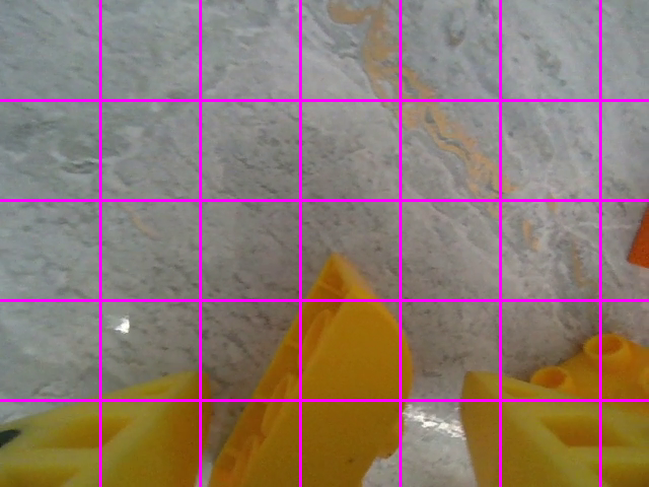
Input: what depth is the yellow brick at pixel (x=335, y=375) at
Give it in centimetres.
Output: roughly 7 cm
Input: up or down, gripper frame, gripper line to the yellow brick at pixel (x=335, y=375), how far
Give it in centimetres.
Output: up by 2 cm
